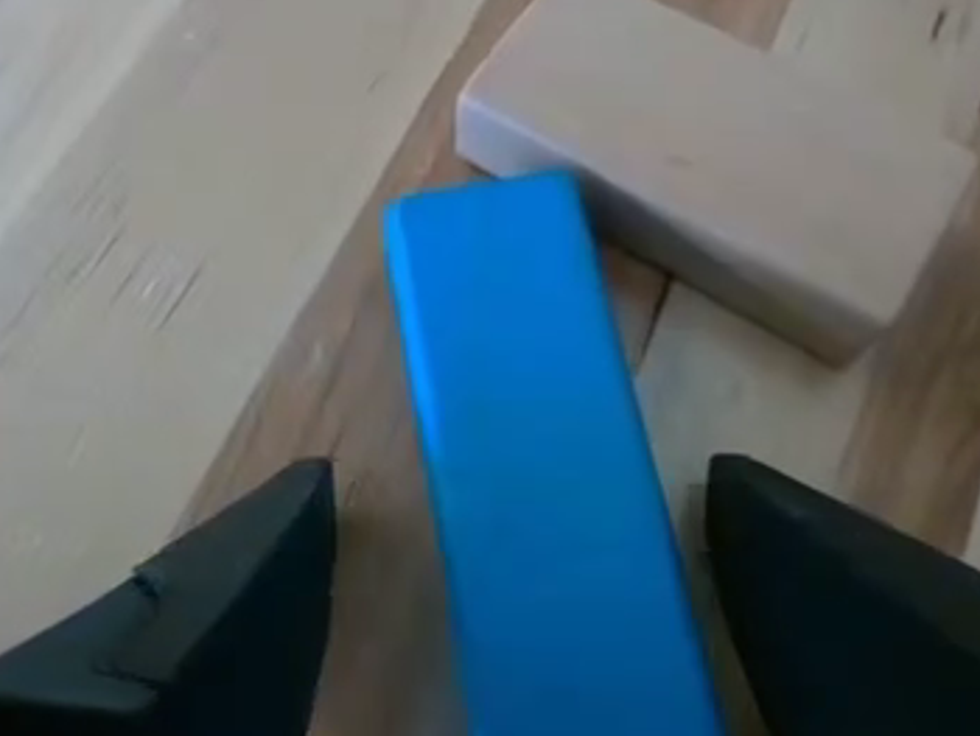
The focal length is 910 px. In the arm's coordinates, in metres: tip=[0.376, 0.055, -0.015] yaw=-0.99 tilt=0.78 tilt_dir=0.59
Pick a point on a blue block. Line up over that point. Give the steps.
Blue block: at (547, 507)
Going straight down, the gripper lands at: (535, 504)
Offset right in the picture ≈ 0.001 m
Offset up in the picture ≈ -0.004 m
Picture right, in the arm's axes = (cos(yaw), sin(yaw)) = (cos(-0.99), sin(-0.99)) = (0.549, -0.836)
Picture up, in the arm's axes = (-sin(yaw), cos(yaw)) = (0.836, 0.549)
Move = offset right * picture right + offset up * picture up = 0.001 * (0.549, -0.836) + (-0.004) * (0.836, 0.549) = (-0.003, -0.003) m
Target = tip + move = (0.376, 0.055) + (-0.003, -0.003) = (0.373, 0.052) m
Length of the move = sqrt((-0.003)^2 + (-0.003)^2) = 0.004 m
Lined up to begin with (within 0.02 m)? 0.004 < 0.02, so yes
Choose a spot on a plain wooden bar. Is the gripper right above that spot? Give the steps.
Plain wooden bar: at (712, 188)
Going straight down, the gripper lands at: (535, 504)
Offset right in the picture ≈ 0.024 m
Offset up in the picture ≈ 0.038 m
Picture right, in the arm's axes = (cos(yaw), sin(yaw)) = (cos(-0.99), sin(-0.99)) = (0.549, -0.836)
Picture up, in the arm's axes = (-sin(yaw), cos(yaw)) = (0.836, 0.549)
Move = offset right * picture right + offset up * picture up = 0.024 * (0.549, -0.836) + 0.038 * (0.836, 0.549) = (0.045, 0.001) m
Target = tip + move = (0.376, 0.055) + (0.045, 0.001) = (0.421, 0.056) m
Length of the move = sqrt(0.045^2 + 0.001^2) = 0.045 m
Lined up (within 0.02 m)? 0.045 >= 0.02, so no
